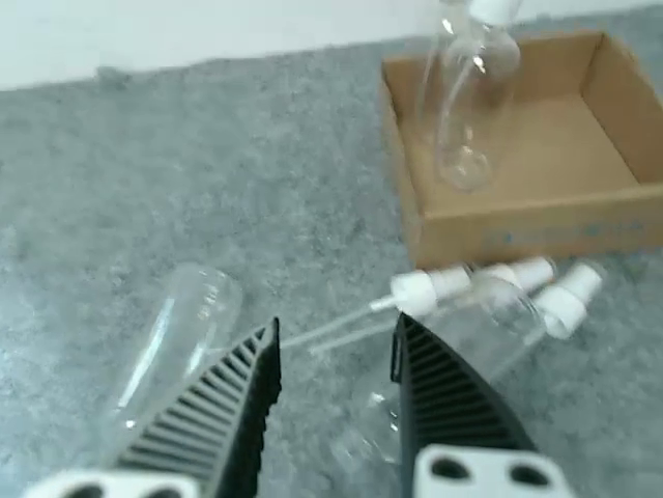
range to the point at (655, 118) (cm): 29
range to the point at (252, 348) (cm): 11
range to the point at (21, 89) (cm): 46
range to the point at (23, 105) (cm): 44
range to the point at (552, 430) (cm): 22
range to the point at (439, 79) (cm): 33
